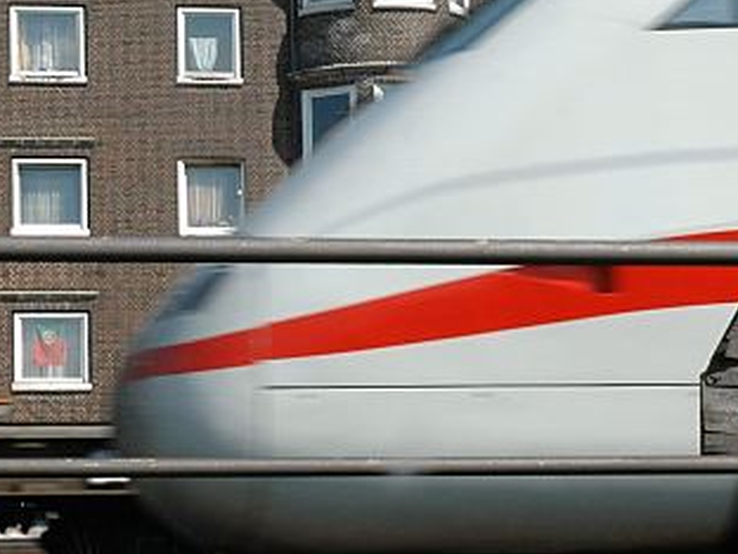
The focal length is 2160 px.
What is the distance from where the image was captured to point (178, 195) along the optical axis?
4120cm

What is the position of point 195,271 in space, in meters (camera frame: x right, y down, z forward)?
(-0.62, -0.02, 7.69)

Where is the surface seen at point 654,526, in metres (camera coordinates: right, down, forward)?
(0.91, 0.80, 6.98)

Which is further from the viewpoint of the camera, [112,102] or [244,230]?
[112,102]

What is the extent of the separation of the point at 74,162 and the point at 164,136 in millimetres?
1772

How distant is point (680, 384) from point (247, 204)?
1349 inches

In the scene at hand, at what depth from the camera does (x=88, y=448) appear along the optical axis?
1252cm

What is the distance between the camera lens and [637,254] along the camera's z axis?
4286 millimetres

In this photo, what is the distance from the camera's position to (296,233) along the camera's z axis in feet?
24.9

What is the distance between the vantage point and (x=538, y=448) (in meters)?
7.17

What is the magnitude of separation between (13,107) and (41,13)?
6.36 feet

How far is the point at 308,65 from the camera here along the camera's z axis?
41.6 metres

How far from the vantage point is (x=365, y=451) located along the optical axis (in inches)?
281

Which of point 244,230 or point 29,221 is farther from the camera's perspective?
point 29,221

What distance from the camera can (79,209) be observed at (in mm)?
41009

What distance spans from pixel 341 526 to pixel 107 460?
274 centimetres

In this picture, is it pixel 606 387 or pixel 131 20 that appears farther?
pixel 131 20

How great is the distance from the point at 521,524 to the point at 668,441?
2.29 ft

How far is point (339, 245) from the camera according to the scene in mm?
4219

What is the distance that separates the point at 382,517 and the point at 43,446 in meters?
5.84

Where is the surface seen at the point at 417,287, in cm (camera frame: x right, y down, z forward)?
(16, 3, 698)
